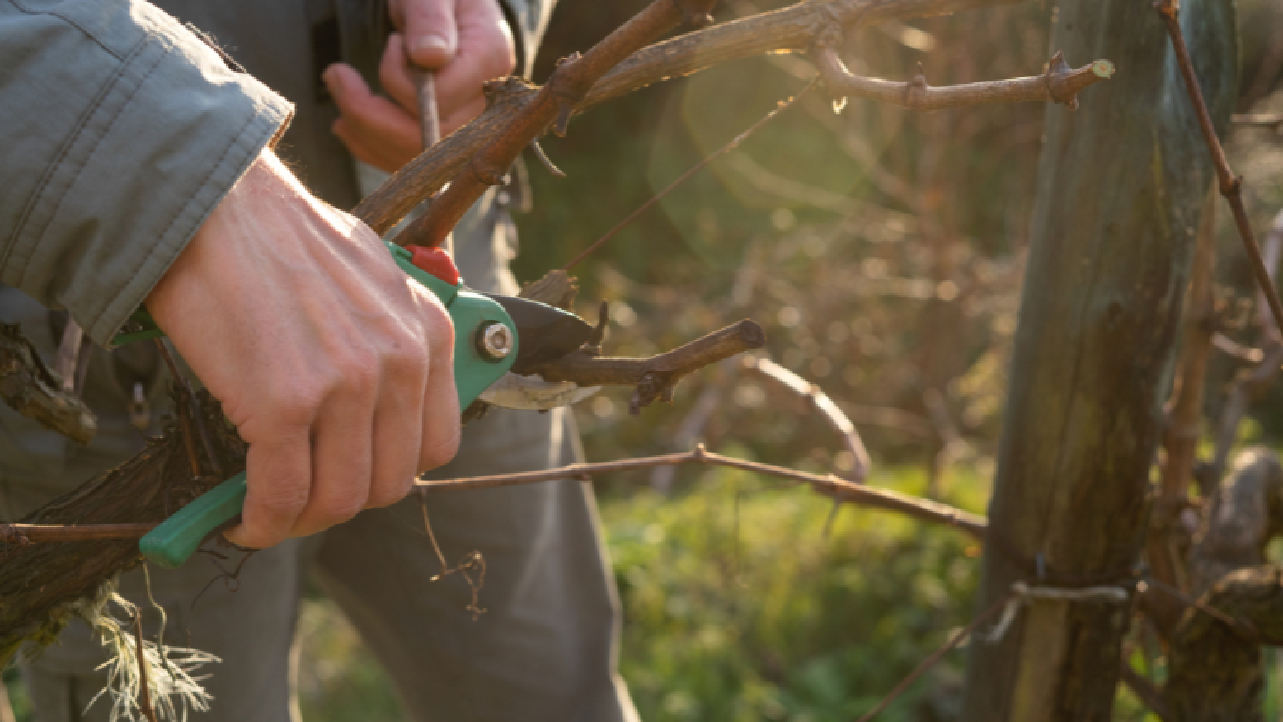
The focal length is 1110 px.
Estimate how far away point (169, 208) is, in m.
0.367
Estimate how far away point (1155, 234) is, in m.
0.538
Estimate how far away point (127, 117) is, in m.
0.375
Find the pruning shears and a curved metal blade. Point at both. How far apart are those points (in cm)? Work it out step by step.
Pruning shears: pixel (477, 376), depth: about 44.8 cm
Curved metal blade: pixel (533, 393), depth: about 47.4 cm
Gap across the image: about 2.1 cm
Depth gap = 47.4 - 44.8 = 2.6 cm
Distance = sqrt(gap across the image^2 + depth gap^2) = sqrt(2.1^2 + 2.6^2) = 3.3 cm
